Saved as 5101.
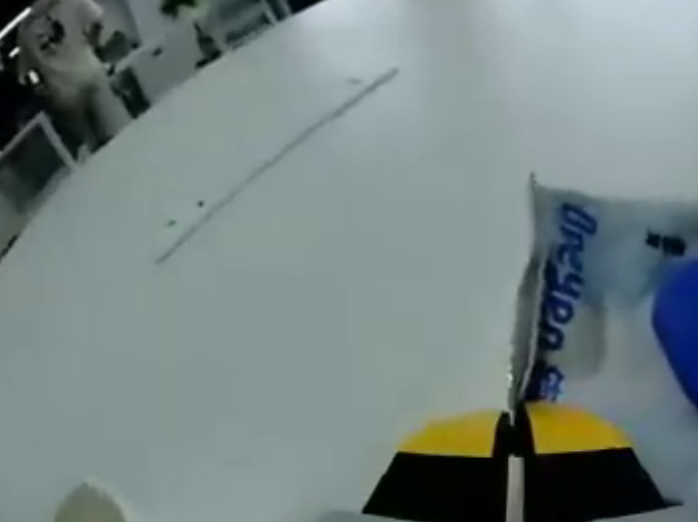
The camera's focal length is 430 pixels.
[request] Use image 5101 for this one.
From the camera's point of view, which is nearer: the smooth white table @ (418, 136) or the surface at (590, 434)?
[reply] the surface at (590, 434)
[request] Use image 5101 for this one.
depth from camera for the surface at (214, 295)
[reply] 276 mm
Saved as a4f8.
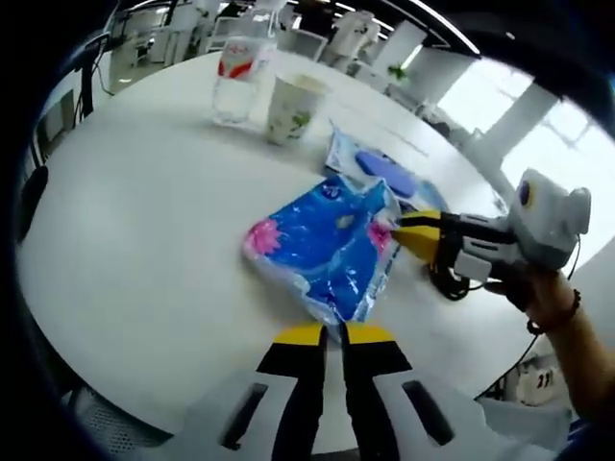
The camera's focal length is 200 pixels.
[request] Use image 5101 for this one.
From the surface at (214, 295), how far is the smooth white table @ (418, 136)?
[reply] 184 mm
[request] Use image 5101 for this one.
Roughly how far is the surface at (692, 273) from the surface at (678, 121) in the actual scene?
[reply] 167 mm
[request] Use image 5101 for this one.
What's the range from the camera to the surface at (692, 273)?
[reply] 116 mm
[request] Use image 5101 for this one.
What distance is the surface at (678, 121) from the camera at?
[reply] 211 mm
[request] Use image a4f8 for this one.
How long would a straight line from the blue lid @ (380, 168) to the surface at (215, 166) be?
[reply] 213 mm
